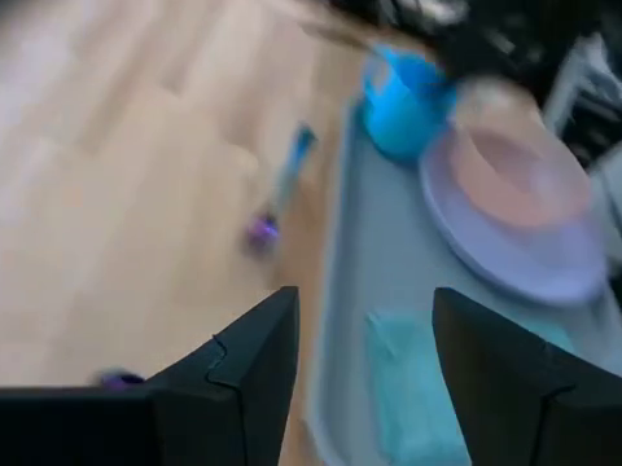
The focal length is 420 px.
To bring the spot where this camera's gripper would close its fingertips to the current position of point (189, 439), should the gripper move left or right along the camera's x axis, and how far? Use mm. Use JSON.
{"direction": "left", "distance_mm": 29}

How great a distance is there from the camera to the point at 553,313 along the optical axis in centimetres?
45.1

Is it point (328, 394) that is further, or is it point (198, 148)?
point (198, 148)

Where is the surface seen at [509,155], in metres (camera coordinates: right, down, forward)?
(0.276, -0.107, 0.566)

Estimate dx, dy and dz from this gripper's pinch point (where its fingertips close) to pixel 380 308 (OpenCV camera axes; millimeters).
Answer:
(47, 49, 273)

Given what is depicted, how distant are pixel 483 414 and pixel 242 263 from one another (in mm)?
303

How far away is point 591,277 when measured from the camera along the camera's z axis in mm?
474

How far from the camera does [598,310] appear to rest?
0.464 metres

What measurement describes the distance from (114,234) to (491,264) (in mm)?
381

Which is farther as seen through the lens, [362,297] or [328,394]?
[362,297]

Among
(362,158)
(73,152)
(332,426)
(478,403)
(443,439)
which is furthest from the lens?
(362,158)

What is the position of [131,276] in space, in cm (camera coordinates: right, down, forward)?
(-13.7, 3.3, 32.8)

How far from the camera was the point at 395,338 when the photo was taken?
1.190 ft

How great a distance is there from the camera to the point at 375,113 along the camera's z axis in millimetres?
483

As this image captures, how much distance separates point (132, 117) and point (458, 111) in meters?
0.456

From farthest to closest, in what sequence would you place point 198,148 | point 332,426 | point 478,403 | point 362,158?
point 362,158, point 198,148, point 332,426, point 478,403

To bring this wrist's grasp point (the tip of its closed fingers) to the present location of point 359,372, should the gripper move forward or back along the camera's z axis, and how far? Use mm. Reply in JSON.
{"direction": "forward", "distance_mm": 229}

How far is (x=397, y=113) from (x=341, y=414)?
0.309 metres

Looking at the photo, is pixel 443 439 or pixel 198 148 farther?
pixel 198 148

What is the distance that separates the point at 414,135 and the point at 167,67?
0.282 metres

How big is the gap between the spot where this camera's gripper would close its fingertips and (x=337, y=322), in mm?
251

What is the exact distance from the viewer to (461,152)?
0.497 meters

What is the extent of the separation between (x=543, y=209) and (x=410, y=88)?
0.230 metres

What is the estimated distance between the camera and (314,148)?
1.563ft

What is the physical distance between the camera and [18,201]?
0.332 metres

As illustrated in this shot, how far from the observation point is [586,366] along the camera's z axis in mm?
62

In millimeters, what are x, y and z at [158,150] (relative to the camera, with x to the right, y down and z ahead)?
(-143, -77, 403)
